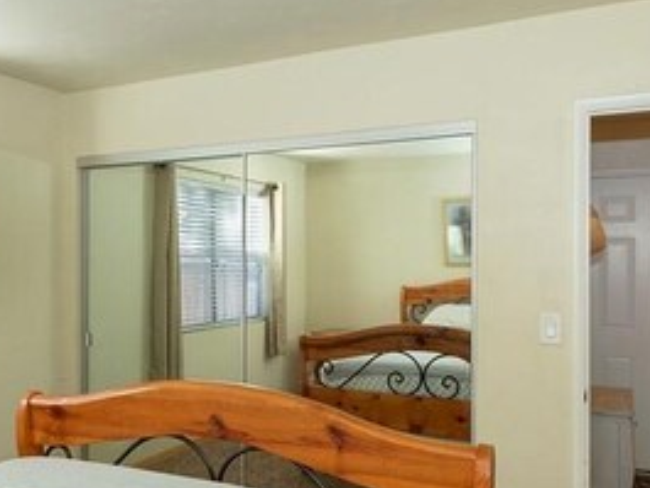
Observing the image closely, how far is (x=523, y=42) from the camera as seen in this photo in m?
3.07

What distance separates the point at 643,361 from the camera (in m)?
5.05

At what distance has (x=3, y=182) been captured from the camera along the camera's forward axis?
3630 millimetres

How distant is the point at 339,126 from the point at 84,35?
48.2 inches

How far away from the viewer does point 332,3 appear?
9.23 feet

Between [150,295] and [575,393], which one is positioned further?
[150,295]

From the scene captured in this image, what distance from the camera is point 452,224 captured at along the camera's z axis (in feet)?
10.4

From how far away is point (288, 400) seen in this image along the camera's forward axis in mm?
1982

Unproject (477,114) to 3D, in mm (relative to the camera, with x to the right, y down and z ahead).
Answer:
(626, -548, 3139)

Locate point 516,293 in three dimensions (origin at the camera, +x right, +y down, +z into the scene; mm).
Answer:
(771, 207, 3038)

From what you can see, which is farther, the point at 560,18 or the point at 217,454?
the point at 217,454

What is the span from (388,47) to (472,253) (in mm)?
1012

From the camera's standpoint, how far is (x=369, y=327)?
3.39m

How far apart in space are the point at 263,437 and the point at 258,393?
0.13 m

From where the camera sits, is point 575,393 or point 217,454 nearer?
point 575,393

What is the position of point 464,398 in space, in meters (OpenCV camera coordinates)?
(0.59, 0.68, 3.17)

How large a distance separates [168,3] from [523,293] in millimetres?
1839

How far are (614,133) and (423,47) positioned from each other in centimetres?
237

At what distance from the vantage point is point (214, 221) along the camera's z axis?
369 centimetres

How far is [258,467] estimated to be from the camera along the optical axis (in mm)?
3519

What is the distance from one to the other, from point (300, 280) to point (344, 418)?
65.6 inches
